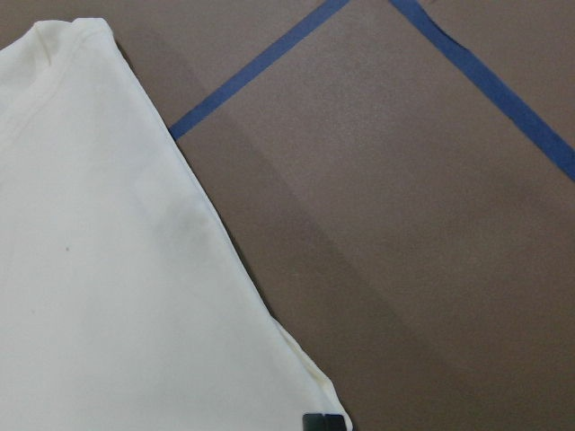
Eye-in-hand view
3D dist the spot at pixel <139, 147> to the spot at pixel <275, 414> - 16.4 cm.
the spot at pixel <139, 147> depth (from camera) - 24.5 cm.
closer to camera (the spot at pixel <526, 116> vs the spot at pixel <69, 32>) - The spot at pixel <526, 116>.
